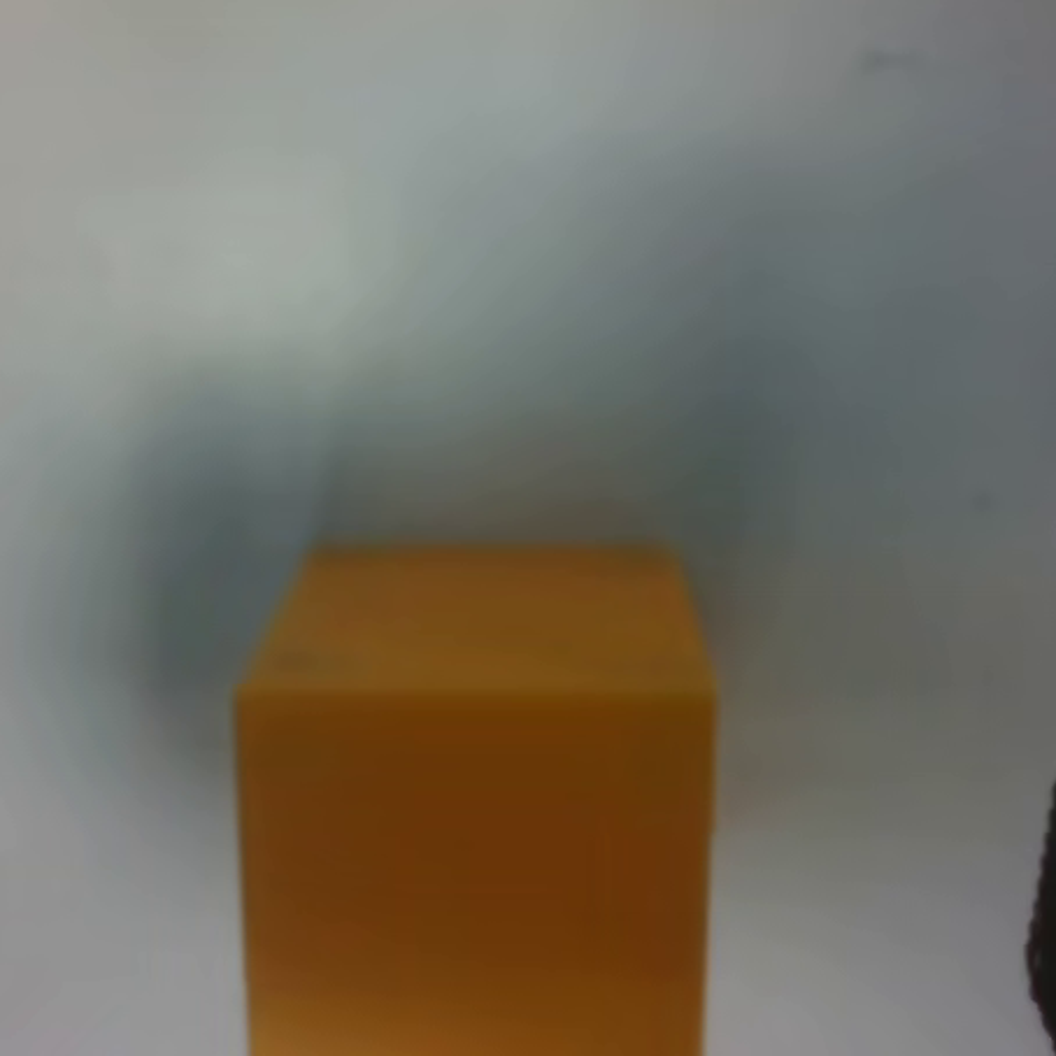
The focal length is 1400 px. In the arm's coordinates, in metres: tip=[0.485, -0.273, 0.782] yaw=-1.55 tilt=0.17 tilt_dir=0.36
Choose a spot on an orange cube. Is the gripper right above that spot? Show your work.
Orange cube: pixel (475, 801)
Where the gripper would land: (477, 866)
Error right in the image ≈ 0.000 m
Error up in the image ≈ 0.007 m
Image right, in the arm's axes = (cos(yaw), sin(yaw)) = (cos(-1.55), sin(-1.55)) = (0.021, -1.000)
Image up, in the arm's axes = (-sin(yaw), cos(yaw)) = (1.000, 0.021)
Move = error right × image right + error up × image up = 0.000 × (0.021, -1.000) + 0.007 × (1.000, 0.021) = (0.007, 0.000) m
Goal = tip + move = (0.485, -0.273) + (0.007, 0.000) = (0.492, -0.273) m
Distance to move = √(0.007² + 0.000²) = 0.007 m
Lined up (within 0.02 m)? 0.007 < 0.02, so yes
